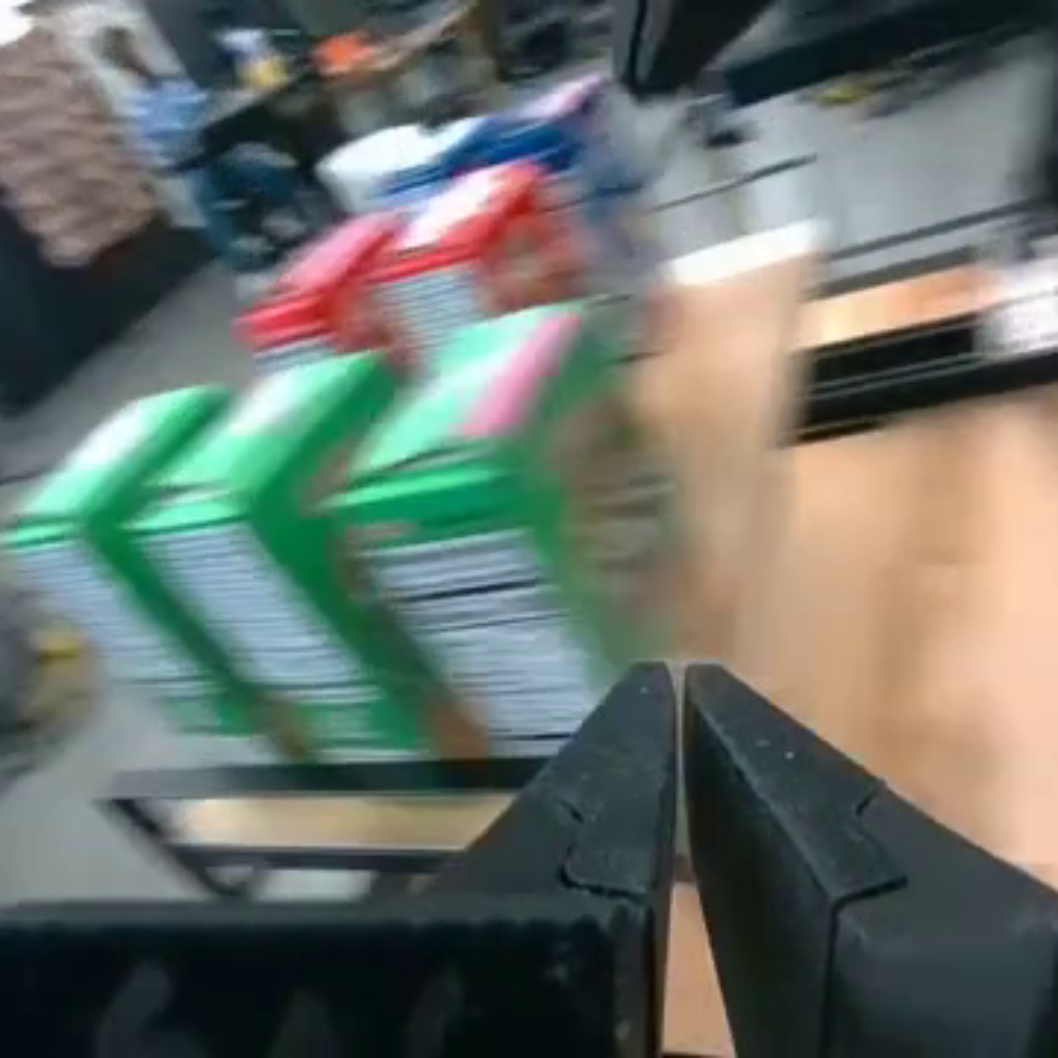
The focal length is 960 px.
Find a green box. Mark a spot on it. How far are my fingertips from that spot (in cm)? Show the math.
Where the fingertips would meet: at (678, 704), depth: about 11.0 cm
Green box: at (506, 501), depth: about 19.0 cm
Ahead = object depth - fingertip depth = 19.0 - 11.0 = 8.0 cm
Right of the fingertips: about -2.7 cm
Down from the fingertips: about -2.6 cm
Total distance = sqrt(ahead^2 + right^2 + down^2) = sqrt(8.0^2 + (-2.7)^2 + (-2.6)^2) = 8.8 cm
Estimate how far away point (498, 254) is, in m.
0.334
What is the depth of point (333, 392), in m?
0.258
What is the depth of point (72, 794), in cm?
225.4
